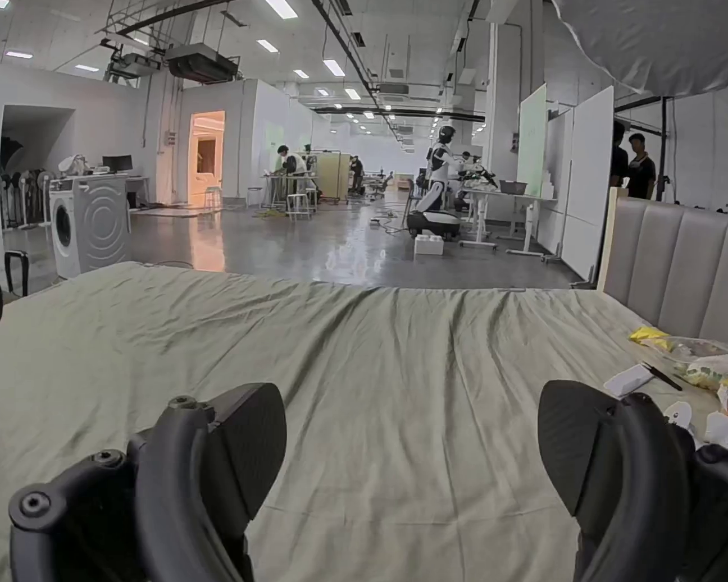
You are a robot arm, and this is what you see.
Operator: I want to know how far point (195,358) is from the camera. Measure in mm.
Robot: about 583mm
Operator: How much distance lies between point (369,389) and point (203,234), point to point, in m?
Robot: about 4.673m
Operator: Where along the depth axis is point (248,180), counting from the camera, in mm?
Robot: about 6586mm
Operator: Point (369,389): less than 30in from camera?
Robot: yes
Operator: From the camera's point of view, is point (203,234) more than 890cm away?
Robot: no
